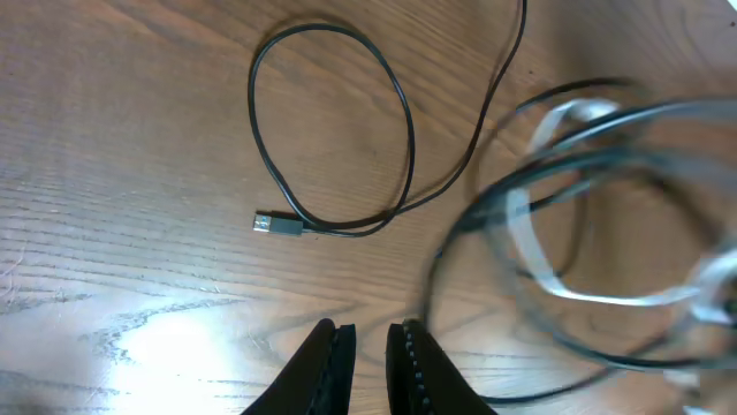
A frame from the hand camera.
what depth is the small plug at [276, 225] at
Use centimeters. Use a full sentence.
The depth of the small plug at [276, 225] is 30.9 cm.

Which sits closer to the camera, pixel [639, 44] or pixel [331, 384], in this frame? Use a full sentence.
Weighing pixel [639, 44] against pixel [331, 384] for camera distance, the nearer is pixel [331, 384].

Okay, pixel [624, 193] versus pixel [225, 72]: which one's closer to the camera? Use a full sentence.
From the camera's viewpoint, the closer of pixel [624, 193] and pixel [225, 72] is pixel [225, 72].

